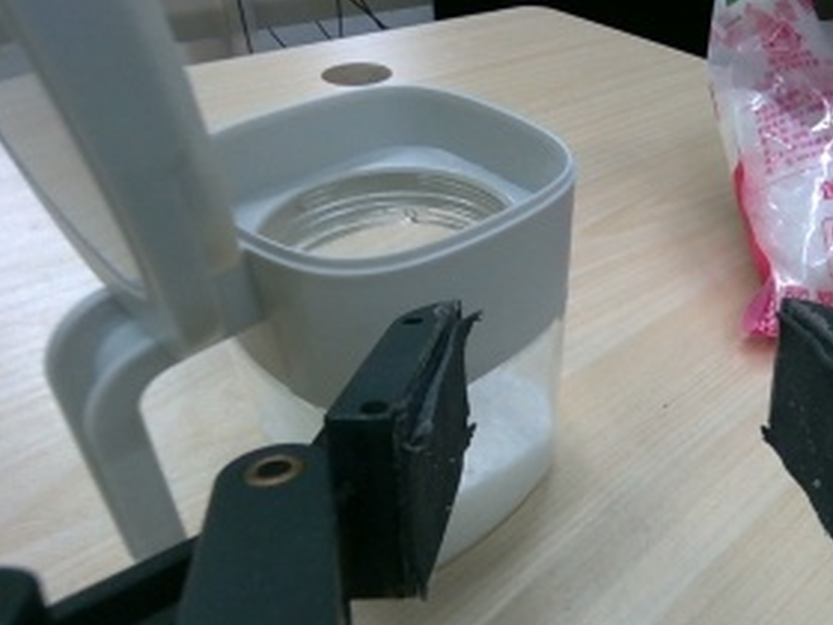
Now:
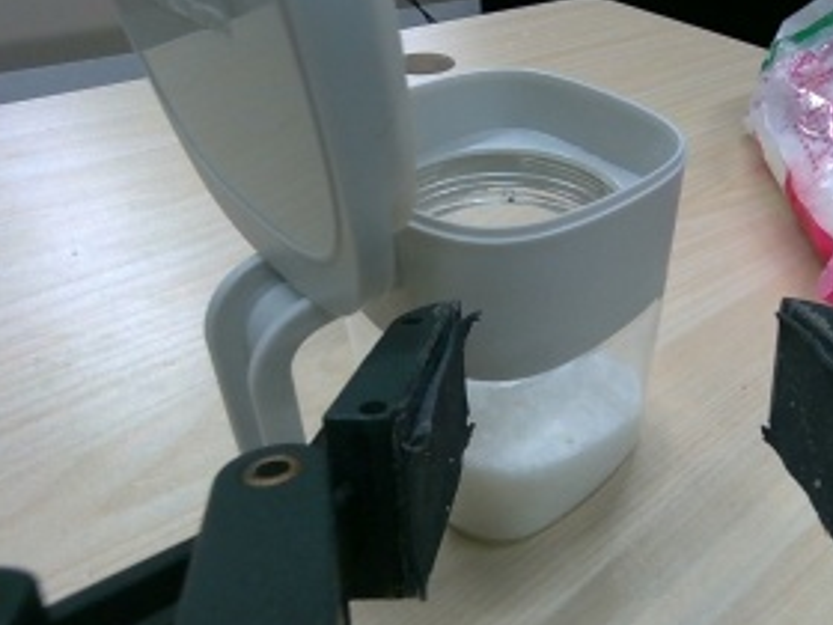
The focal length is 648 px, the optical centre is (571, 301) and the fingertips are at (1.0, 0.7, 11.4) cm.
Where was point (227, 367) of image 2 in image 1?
[71, 411]
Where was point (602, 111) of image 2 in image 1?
[497, 126]
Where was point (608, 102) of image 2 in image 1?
[503, 119]
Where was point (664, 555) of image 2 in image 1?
[575, 584]
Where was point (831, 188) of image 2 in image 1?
[777, 197]
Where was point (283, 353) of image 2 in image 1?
[126, 397]
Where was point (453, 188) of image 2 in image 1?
[349, 209]
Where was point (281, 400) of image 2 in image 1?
[124, 447]
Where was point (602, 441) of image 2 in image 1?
[510, 468]
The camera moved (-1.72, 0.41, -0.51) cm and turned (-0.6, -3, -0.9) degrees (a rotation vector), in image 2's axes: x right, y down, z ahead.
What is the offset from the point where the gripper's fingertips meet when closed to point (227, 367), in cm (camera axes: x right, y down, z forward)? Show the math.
Match in image 1: (71, 411)
Lens distortion: small
Without the rotation = (71, 411) rotated by (0.6, 3, 0.9) degrees = (122, 393)
Parallax in x = 122 − 227 = -105 px
Pixels from centre = 122 − 571 = -449 px
Depth = (focal length × move right − pixels from centre × move ahead) / parallax = (648 × (-1.72) − (-449) × (-0.51)) / (-105) = (-1114.56 − 228.99) / (-105) = -1343.55 / (-105) = 12.8 cm
Right of the camera = (x − centre x) × depth / focal length = (227 − 571) × 12.8 / 648 = -6.8 cm
Down from the camera = (y − centre y) × depth / focal length = (367 − 301) × 12.8 / 648 = 1.3 cm
From the fingertips = (right, down, depth) − fingertips = (-6.8, 1.3, 12.8) − (1.0, 0.7, 11.4) = (-7.8, 0.6, 1.4) cm
Would closing now pinch that exact spot? no
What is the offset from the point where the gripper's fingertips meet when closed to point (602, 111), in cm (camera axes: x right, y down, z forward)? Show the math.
Match in image 1: (497, 126)
Lens distortion: small
Without the rotation = (497, 126) rotated by (0.6, 3, 0.9) degrees = (534, 119)
Parallax in x = 534 − 602 = -68 px
Pixels from centre = 534 − 571 = -37 px
Depth = (focal length × move right − pixels from centre × move ahead) / parallax = (648 × (-1.72) − (-37) × (-0.51)) / (-68) = (-1114.56 − 18.87) / (-68) = -1133.43 / (-68) = 16.7 cm
Right of the camera = (x − centre x) × depth / focal length = (602 − 571) × 16.7 / 648 = 0.8 cm
Down from the camera = (y − centre y) × depth / focal length = (111 − 301) × 16.7 / 648 = -4.9 cm
From the fingertips = (right, down, depth) − fingertips = (0.8, -4.9, 16.7) − (1.0, 0.7, 11.4) = (-0.2, -5.6, 5.3) cm
Would closing now pinch that exact spot? no
